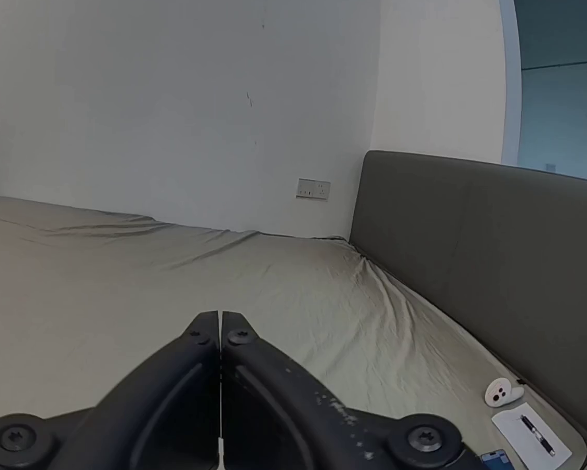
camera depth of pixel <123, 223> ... 117 cm.
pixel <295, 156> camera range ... 145 cm.
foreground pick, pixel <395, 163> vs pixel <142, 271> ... Pixel <142, 271>.
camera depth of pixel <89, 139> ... 112 cm.
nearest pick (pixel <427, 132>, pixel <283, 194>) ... Pixel <427, 132>.
